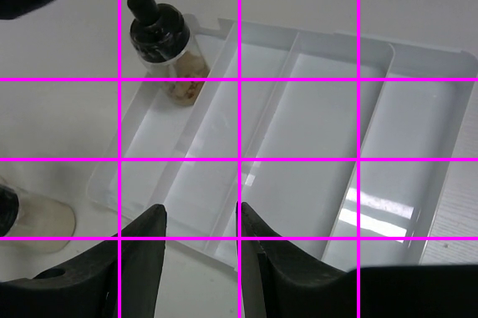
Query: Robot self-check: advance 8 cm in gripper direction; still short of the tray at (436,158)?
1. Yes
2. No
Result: 1.
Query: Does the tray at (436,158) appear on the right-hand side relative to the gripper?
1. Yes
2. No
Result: 1.
